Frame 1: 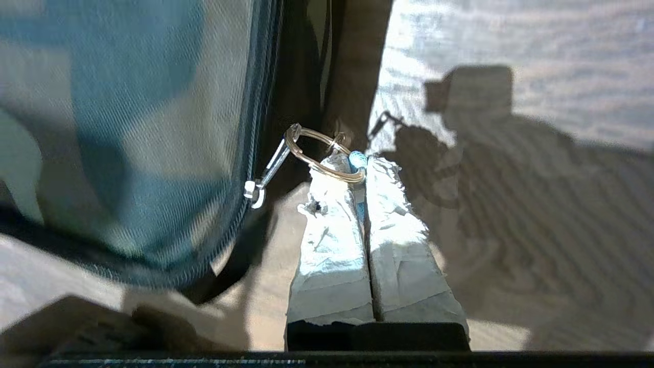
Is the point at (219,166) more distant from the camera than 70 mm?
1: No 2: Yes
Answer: 2
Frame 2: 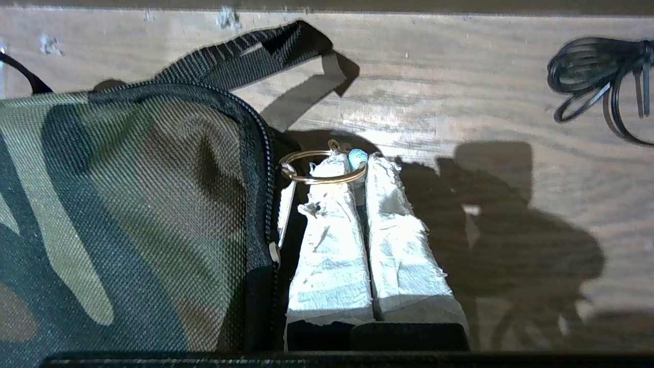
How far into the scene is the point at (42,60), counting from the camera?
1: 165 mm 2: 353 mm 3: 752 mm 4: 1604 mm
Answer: 2
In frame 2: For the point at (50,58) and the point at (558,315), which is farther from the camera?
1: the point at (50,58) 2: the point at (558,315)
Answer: 1
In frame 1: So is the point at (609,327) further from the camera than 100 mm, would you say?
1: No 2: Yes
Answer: 2
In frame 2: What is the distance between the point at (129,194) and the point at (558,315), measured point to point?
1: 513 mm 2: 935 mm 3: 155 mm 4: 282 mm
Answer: 4
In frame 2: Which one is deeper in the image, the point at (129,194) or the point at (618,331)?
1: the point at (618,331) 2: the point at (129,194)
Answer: 1
